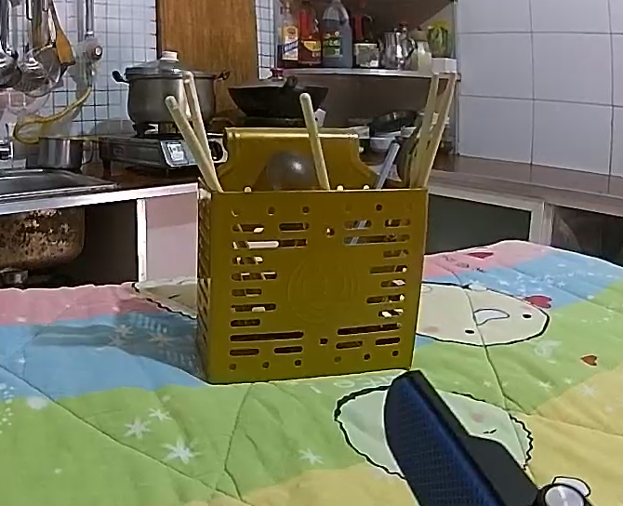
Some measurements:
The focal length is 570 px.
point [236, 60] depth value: 2040 millimetres
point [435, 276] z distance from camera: 601 millimetres
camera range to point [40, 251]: 1146 millimetres
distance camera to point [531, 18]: 1978 millimetres
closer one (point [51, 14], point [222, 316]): point [222, 316]
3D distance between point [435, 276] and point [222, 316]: 297 millimetres
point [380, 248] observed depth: 396 millimetres
